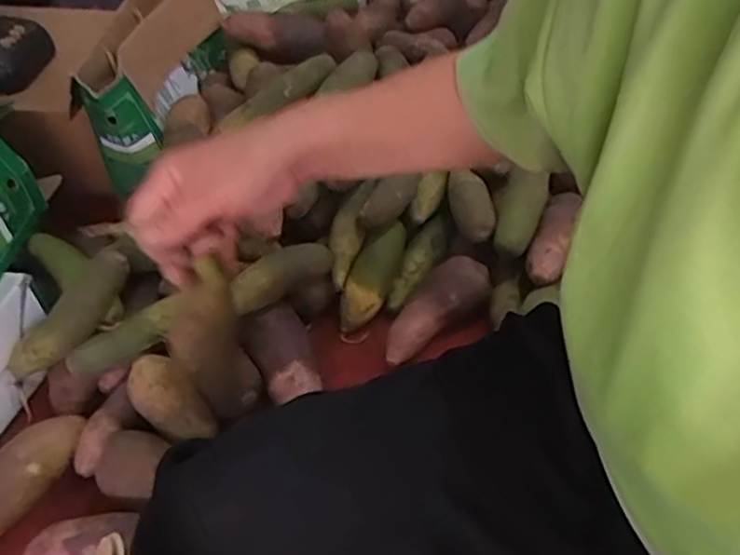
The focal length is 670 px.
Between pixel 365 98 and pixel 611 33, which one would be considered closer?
pixel 611 33

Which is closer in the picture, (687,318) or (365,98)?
(687,318)

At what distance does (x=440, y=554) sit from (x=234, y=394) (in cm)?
49.6

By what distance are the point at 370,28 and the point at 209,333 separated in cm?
101.1

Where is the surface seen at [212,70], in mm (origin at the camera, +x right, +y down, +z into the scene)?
(-302, -397, 1288)

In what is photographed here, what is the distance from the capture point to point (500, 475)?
1.231ft

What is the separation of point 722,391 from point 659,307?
40mm

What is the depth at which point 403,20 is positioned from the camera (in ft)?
4.680

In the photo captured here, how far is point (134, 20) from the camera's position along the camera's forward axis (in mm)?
1163

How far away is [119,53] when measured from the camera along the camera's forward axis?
3.573 feet

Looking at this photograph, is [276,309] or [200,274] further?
[276,309]

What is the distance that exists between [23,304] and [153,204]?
21.45 inches

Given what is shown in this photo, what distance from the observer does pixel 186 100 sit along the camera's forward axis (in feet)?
3.373

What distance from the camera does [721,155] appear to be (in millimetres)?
232

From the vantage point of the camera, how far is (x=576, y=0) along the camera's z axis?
0.298 metres

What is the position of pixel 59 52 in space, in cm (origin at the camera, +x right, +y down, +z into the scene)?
(-56.2, -40.7, 121.8)

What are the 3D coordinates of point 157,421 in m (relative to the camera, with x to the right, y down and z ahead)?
(-0.244, 0.165, 0.773)

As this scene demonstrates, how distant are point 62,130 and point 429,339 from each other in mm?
652

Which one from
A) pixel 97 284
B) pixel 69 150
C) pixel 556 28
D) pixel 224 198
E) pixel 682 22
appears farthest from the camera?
pixel 69 150

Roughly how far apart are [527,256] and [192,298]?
0.563 m

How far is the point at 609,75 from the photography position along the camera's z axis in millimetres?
287

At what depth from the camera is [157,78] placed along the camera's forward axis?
126.2 cm

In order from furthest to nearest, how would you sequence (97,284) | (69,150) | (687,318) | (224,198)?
(69,150) → (97,284) → (224,198) → (687,318)
